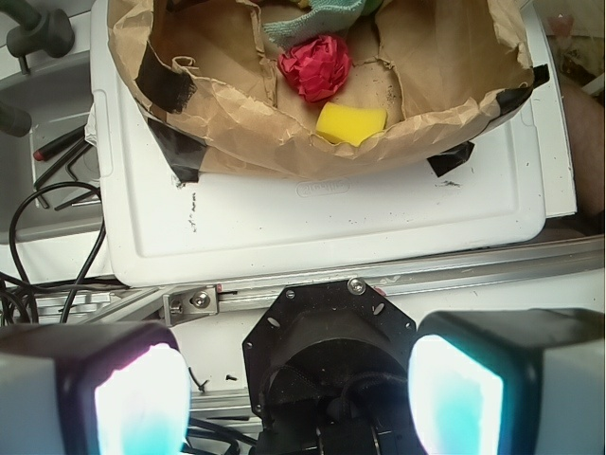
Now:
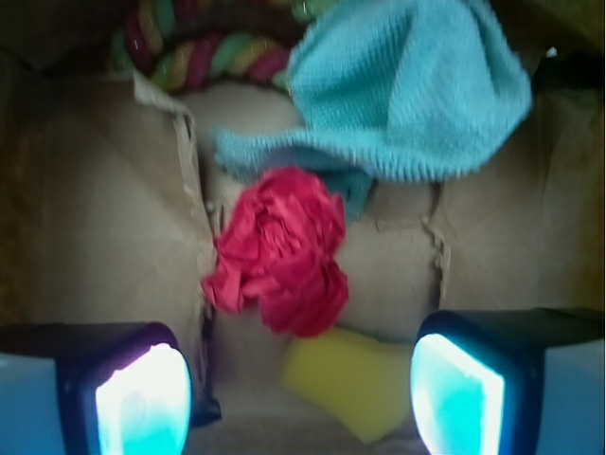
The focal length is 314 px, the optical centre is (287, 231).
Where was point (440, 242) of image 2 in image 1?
[389, 69]
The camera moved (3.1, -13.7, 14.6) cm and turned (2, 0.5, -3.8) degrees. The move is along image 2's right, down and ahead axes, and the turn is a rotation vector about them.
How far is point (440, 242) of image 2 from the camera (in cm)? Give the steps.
Match in image 1: (389, 69)
Lens distortion: small
Corrected for the turn = (389, 69) rotated by (-2, -0.5, 3.8) degrees = (394, 90)
Parallax in y = 90 − 242 = -152 px
Pixels from centre = 90 − 231 = -141 px
Depth = (focal length × move down − pixels from centre × move ahead) ÷ parallax = (314 × (-13.7) − (-141) × 14.6) ÷ (-152) = (-4301.8 − (-2058.6)) ÷ (-152) = -2243.2 ÷ (-152) = 14.8 cm
